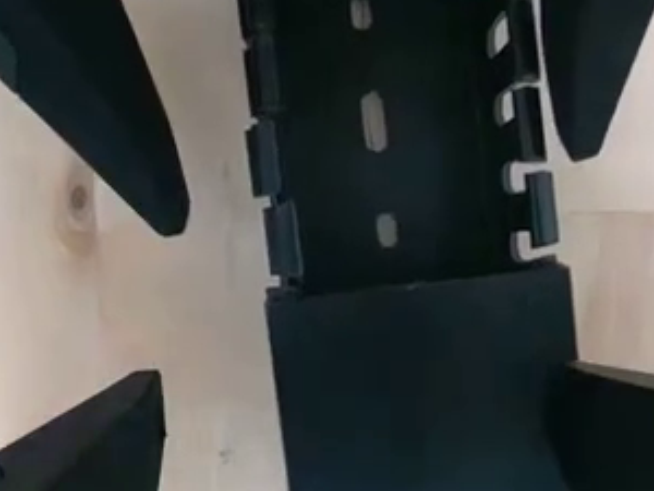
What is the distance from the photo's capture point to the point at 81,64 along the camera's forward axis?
0.102 metres

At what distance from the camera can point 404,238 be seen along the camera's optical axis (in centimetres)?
15.4

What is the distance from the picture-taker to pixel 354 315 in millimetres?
117

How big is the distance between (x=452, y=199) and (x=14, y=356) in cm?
11.1

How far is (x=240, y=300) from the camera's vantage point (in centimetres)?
16.9

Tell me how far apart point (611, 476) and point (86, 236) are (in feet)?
0.413

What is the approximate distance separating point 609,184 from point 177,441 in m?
0.118

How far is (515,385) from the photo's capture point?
0.117m

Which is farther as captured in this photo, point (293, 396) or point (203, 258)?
point (203, 258)

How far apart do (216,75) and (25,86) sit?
0.238ft

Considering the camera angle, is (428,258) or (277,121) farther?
(428,258)

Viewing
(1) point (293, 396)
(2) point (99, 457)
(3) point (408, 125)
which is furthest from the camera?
(3) point (408, 125)

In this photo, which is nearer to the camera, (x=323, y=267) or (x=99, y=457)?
(x=99, y=457)

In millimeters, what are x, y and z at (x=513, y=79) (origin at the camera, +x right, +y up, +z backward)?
(32, 29, -128)

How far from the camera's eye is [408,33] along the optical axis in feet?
0.501

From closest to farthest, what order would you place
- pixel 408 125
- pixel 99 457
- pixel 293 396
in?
pixel 99 457
pixel 293 396
pixel 408 125

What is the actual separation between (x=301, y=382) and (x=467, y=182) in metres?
0.061

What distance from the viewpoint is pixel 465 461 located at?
0.117 meters

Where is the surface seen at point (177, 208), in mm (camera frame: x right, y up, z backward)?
(-26, 6, -125)

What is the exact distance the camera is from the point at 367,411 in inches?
4.61

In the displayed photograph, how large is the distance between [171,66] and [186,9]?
0.014m

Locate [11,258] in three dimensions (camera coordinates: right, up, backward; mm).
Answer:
(-77, -3, -171)

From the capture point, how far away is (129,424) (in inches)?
3.45
